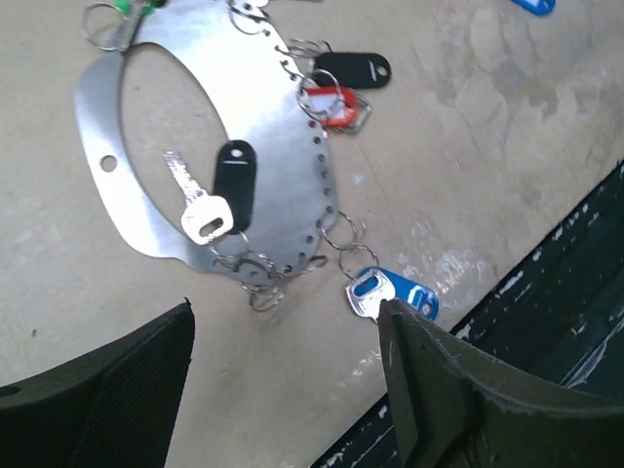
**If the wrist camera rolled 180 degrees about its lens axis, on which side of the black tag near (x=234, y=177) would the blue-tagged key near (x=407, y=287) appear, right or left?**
left

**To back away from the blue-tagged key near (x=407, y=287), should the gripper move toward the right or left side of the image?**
left

